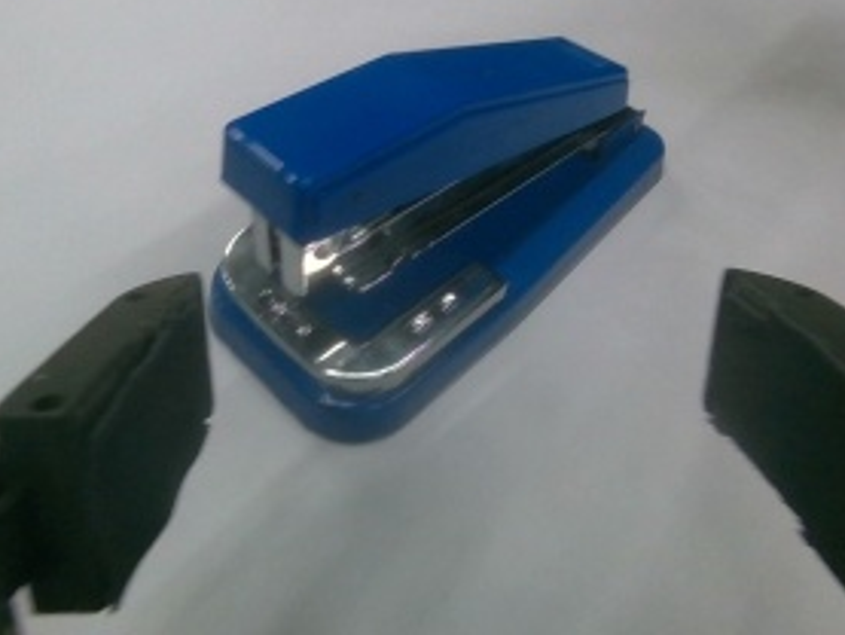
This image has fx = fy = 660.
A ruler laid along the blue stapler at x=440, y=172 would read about 4.5 in.
